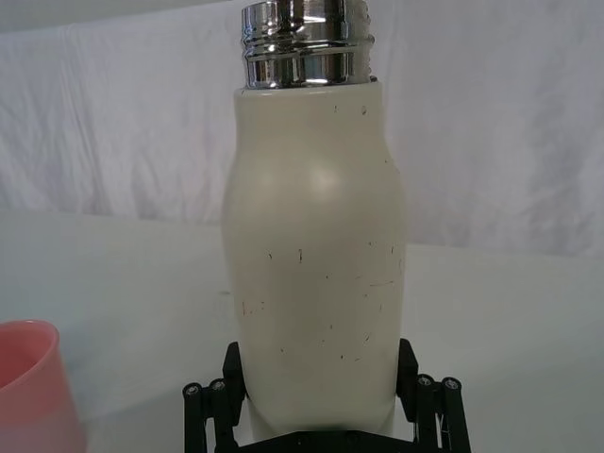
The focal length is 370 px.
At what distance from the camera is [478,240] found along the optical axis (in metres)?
0.515

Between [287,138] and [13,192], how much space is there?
3.091ft

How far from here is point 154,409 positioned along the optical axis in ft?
0.848

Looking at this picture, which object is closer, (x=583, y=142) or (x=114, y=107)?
(x=583, y=142)

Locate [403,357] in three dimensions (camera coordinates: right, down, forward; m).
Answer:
(0.041, 0.052, 0.155)

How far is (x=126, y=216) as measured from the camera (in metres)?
0.719

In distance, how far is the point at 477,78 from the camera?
443mm

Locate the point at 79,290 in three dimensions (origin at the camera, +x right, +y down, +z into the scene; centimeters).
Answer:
(-26.0, 6.7, 42.6)

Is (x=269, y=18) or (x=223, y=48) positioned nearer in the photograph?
(x=269, y=18)

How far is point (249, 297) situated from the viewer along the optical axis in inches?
4.94

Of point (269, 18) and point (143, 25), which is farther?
point (143, 25)

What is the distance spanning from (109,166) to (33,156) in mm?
195

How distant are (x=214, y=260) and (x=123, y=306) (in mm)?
121

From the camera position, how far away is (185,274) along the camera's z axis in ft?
1.461

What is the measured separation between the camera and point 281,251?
11.2 cm

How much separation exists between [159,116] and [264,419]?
0.580 metres

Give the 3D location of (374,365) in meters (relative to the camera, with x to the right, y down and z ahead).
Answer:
(0.025, 0.049, 0.135)

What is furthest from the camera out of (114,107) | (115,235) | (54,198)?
(54,198)

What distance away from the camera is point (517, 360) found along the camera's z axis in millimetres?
280

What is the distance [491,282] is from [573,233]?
18.0 centimetres

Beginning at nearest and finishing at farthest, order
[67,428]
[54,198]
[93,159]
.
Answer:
[67,428], [93,159], [54,198]

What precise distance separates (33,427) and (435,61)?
0.501 meters

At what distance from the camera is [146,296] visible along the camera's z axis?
40.2cm
